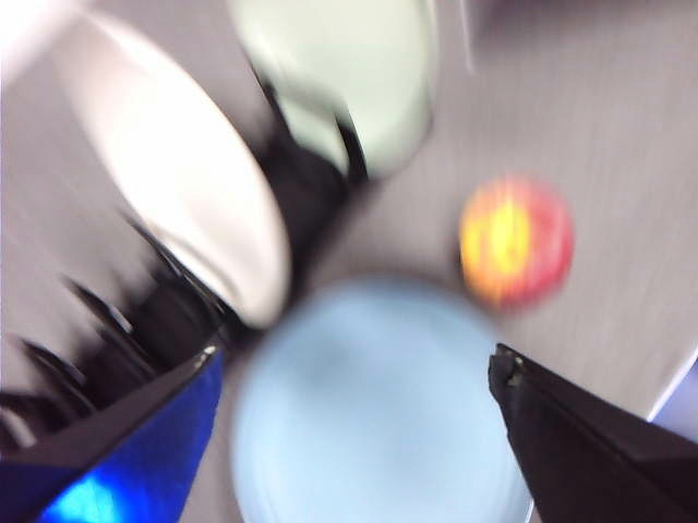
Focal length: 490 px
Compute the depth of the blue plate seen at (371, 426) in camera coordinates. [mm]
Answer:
About 327 mm from the camera.
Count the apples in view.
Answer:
One
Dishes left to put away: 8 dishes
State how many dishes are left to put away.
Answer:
8 dishes
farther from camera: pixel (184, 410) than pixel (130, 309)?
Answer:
No
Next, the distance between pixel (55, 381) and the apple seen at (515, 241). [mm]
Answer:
Looks like 381 mm.
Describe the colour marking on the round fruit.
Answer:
It is red with a yellow patch on one side.
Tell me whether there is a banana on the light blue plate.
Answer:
No, there is no banana on the light blue plate.
